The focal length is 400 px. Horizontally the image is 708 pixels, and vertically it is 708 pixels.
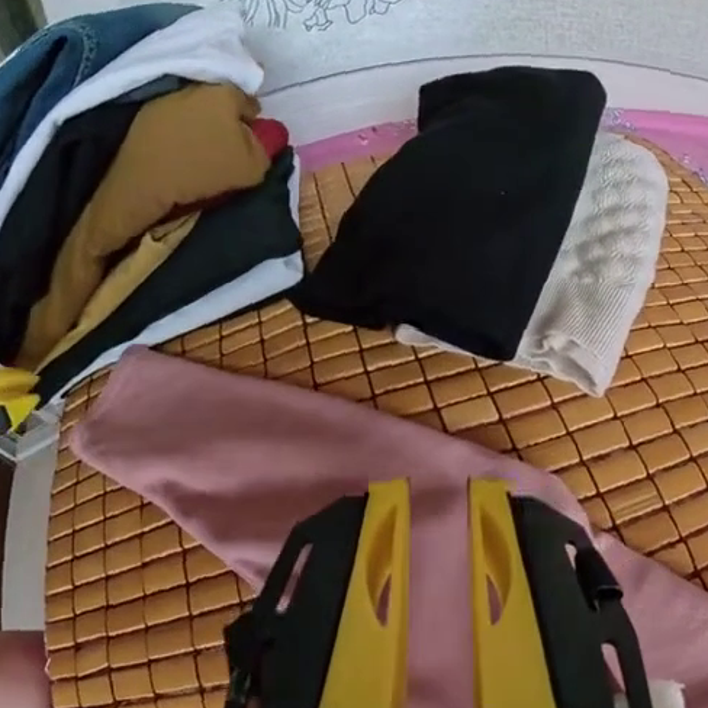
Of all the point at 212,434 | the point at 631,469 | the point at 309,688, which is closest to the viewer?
the point at 309,688

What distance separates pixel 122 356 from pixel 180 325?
6.7cm

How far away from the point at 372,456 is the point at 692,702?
0.795 feet

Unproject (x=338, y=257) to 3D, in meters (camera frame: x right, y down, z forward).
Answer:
(-0.015, -0.083, 0.357)

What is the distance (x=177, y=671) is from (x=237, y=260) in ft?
0.987

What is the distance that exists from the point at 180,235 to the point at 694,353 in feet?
1.385

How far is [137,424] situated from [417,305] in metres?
0.246

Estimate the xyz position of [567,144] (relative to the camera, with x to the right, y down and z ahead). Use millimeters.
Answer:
(169, -195, 309)

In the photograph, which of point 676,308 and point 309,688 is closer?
point 309,688

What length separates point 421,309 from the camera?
273mm

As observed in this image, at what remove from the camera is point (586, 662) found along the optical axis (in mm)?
46

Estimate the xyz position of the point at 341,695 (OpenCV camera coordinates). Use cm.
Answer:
(-0.5, 5.4, 5.0)

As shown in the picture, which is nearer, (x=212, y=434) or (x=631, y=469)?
(x=631, y=469)

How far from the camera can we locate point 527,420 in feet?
0.838

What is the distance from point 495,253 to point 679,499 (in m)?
0.211

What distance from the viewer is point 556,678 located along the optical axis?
45mm

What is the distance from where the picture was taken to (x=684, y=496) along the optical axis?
19.3 cm

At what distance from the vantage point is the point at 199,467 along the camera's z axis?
0.278 metres

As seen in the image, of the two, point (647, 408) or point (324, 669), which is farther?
point (647, 408)

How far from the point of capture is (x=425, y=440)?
24.8cm

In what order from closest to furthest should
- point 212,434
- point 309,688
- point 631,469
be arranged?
point 309,688 < point 631,469 < point 212,434

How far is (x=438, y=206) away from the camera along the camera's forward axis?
0.312 metres

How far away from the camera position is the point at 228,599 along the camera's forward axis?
225 millimetres
